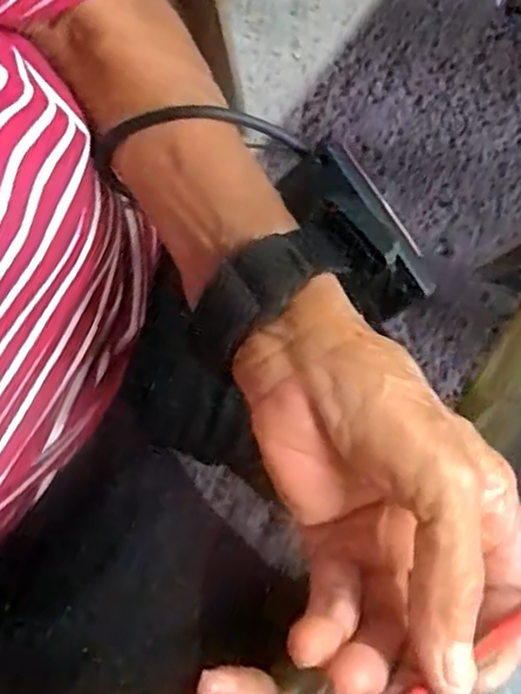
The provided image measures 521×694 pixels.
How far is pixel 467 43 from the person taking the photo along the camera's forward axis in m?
0.877

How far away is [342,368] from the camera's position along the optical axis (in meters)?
0.209

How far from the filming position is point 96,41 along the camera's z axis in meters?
0.257

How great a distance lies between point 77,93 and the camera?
27.0 cm

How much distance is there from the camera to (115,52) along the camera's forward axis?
255mm

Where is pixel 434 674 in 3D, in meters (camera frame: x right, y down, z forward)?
(0.049, 0.084, 0.205)

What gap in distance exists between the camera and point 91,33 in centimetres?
25.7

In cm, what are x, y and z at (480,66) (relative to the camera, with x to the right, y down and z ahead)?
(31.3, -40.0, 87.6)

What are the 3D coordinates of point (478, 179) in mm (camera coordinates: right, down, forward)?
(302, -235, 885)

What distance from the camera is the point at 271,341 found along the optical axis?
224mm

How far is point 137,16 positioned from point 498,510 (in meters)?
0.222

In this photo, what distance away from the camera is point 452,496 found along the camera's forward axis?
0.654ft

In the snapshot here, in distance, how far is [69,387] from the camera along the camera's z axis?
33.1cm
